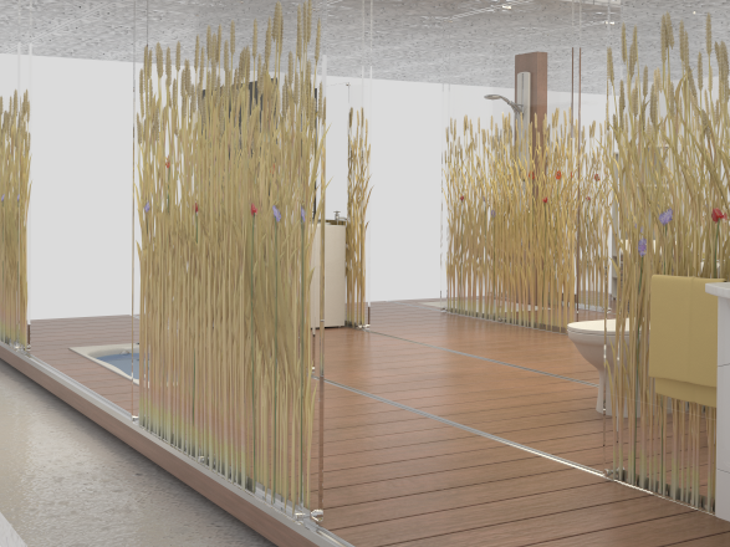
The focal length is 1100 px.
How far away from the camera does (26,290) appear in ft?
24.1

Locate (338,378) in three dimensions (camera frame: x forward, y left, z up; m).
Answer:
(6.42, 0.15, -0.60)

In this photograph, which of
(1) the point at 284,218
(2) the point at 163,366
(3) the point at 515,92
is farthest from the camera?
(3) the point at 515,92

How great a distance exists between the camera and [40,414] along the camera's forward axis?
625cm

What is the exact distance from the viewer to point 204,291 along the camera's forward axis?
4342 millimetres

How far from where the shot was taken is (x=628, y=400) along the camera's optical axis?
406 centimetres

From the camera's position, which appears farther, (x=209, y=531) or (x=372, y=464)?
(x=372, y=464)

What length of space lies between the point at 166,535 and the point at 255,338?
82 centimetres

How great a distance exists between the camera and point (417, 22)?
11149 millimetres

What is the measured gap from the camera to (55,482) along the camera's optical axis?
484 cm

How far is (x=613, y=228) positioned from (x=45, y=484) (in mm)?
2612

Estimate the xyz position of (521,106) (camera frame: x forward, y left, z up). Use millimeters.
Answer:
(8669, -1247, 1332)

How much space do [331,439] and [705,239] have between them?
1957 mm

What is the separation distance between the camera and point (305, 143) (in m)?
3.55

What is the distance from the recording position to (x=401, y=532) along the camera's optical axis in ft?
11.7

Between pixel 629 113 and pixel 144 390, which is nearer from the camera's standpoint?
pixel 629 113

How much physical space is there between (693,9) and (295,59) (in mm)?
1374

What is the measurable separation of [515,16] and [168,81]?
4.68 metres

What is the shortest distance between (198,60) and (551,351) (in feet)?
12.9

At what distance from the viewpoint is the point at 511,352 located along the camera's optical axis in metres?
7.42

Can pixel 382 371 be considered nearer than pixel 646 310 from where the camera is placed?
No

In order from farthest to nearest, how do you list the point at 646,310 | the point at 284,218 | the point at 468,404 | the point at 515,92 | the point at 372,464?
the point at 515,92 > the point at 468,404 > the point at 372,464 > the point at 646,310 > the point at 284,218

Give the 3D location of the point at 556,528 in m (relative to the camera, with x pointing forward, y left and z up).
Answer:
(3.60, -0.62, -0.82)
